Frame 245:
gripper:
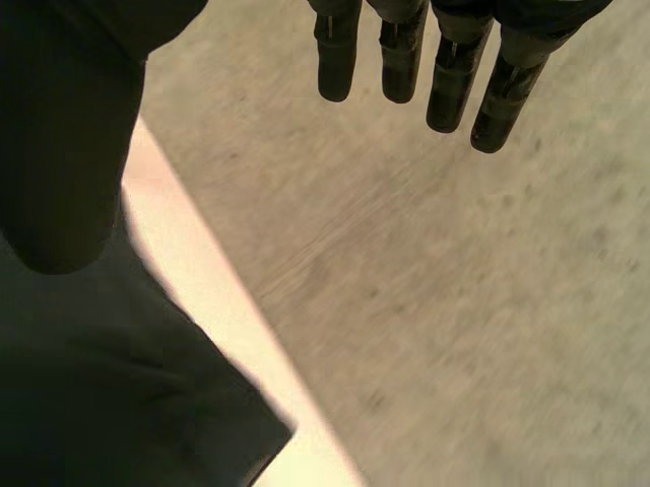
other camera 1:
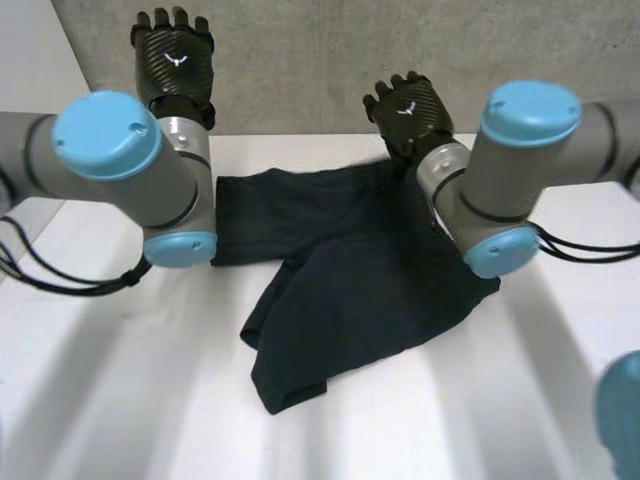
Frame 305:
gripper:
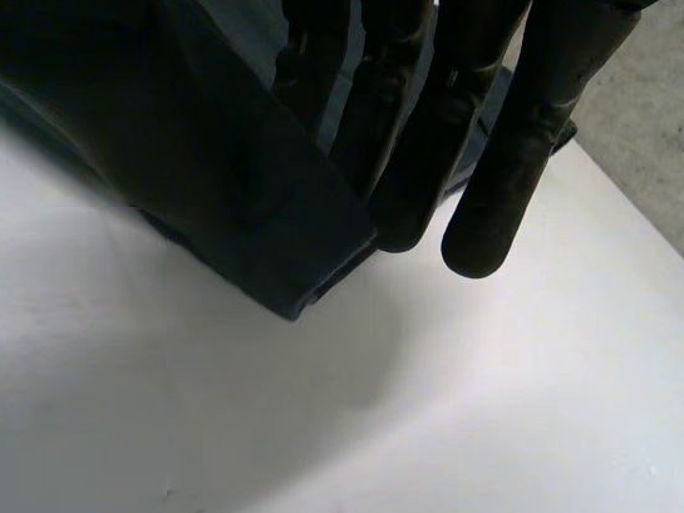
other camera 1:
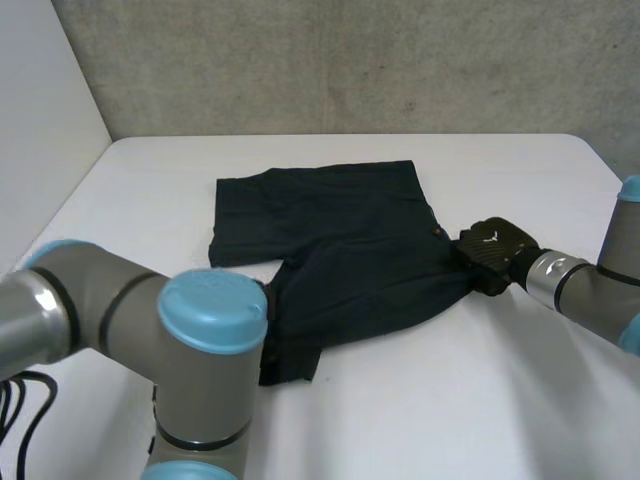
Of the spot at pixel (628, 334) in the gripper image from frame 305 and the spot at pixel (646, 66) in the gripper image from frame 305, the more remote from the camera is the spot at pixel (646, 66) in the gripper image from frame 305.
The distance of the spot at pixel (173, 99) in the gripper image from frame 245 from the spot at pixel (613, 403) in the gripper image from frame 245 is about 0.77 meters.
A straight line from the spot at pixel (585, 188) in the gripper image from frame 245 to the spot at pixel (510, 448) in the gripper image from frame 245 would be 0.31 meters long.
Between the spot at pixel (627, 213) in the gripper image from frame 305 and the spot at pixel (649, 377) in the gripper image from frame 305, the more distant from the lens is the spot at pixel (627, 213) in the gripper image from frame 305.
